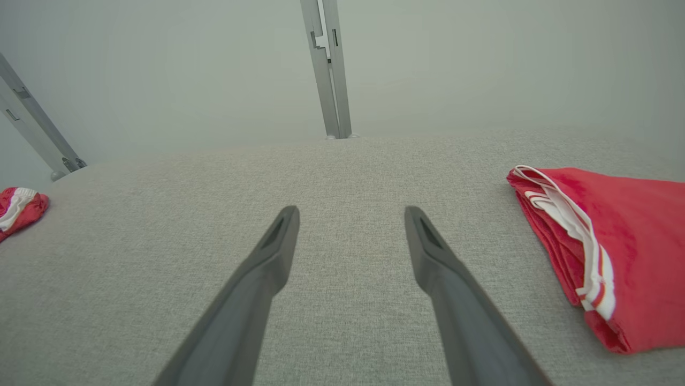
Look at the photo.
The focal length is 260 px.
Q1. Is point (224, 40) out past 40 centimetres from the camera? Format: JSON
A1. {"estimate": true}

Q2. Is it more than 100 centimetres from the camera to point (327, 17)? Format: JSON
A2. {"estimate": false}

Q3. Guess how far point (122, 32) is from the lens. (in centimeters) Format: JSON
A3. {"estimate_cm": 67.1}

